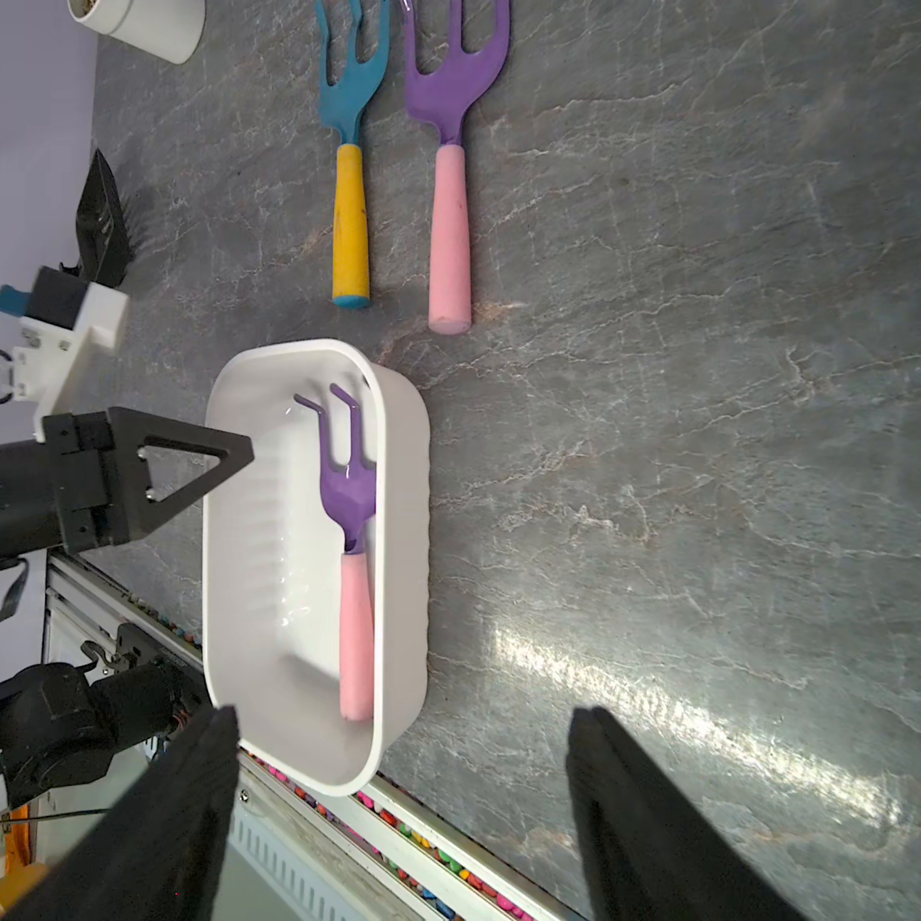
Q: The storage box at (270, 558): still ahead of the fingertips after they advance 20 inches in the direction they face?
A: No
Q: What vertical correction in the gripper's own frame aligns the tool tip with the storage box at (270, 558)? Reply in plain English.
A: For the arm to point straight at the storage box at (270, 558), its up/down shift in gripper coordinates is 15.6 centimetres down.
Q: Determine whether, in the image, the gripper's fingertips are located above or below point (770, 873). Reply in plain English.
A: In the image, the gripper's fingertips are above point (770, 873).
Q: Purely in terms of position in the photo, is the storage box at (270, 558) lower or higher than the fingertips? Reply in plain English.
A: In the photo, the storage box at (270, 558) appears higher than the fingertips.
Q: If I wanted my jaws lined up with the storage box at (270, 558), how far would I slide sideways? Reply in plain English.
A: The side offset from the fingertips to the storage box at (270, 558) works out to 9.9 centimetres left.
